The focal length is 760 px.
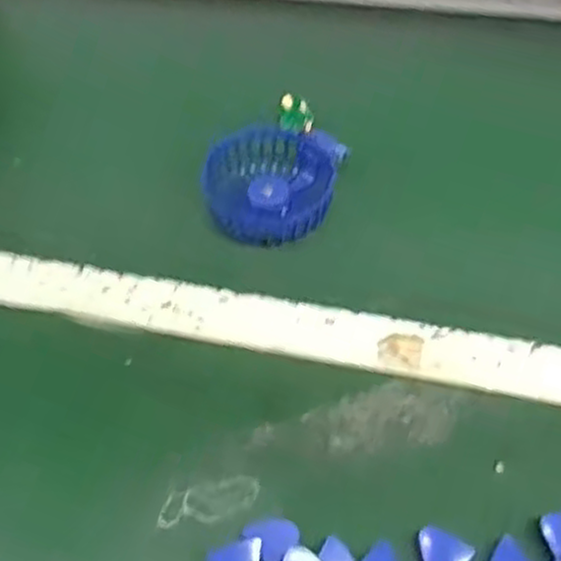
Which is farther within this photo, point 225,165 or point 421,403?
point 225,165

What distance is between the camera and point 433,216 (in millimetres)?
643

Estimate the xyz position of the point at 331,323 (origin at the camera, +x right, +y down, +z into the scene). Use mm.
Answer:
(30, 26, 461)

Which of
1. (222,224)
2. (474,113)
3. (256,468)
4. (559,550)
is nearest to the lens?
(559,550)

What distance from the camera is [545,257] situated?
61.3cm

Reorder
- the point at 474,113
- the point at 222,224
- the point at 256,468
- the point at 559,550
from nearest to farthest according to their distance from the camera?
the point at 559,550, the point at 256,468, the point at 222,224, the point at 474,113

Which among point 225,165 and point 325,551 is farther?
point 225,165

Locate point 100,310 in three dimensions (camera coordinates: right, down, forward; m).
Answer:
(-0.112, 0.019, 0.470)

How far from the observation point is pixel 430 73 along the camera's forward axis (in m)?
0.66

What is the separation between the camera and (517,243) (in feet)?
2.05

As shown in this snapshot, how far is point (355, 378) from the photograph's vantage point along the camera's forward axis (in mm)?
439

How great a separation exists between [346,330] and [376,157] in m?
0.24

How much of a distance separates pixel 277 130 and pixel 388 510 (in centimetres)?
27.6

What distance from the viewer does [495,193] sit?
0.64 meters

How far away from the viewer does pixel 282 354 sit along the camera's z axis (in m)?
0.45

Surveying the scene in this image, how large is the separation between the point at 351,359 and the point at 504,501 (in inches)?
4.37

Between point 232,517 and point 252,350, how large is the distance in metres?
0.10

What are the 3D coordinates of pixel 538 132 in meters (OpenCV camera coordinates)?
(0.209, -0.120, 0.630)

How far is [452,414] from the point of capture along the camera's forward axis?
422mm

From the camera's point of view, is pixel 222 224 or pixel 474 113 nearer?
pixel 222 224

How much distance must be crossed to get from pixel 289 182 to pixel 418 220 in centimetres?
16.4

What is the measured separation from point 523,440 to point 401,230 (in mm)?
265

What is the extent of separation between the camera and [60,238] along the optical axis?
566 millimetres
